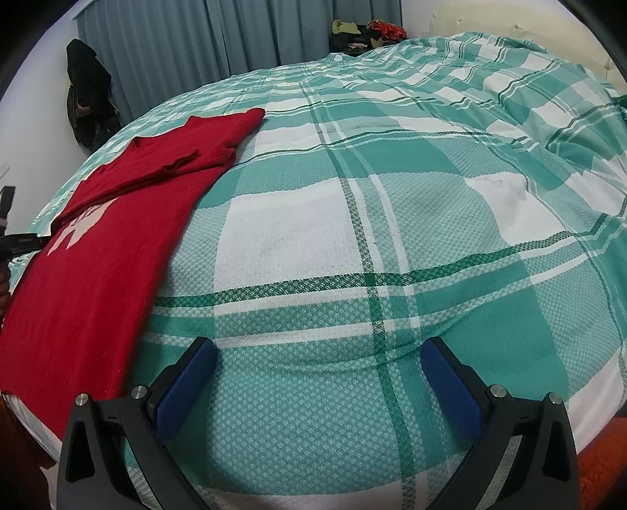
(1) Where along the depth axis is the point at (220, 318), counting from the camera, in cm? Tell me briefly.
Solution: The depth of the point at (220, 318) is 10 cm.
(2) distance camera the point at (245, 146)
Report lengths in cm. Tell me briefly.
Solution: Looking through the camera, the point at (245, 146) is about 25 cm away.
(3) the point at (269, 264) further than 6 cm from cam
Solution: Yes.
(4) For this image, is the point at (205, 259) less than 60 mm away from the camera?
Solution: No.
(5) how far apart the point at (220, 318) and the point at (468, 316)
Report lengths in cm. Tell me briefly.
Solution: The distance separating the point at (220, 318) and the point at (468, 316) is roughly 11 cm.
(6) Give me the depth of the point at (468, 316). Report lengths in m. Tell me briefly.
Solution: The point at (468, 316) appears at a camera distance of 0.09 m.
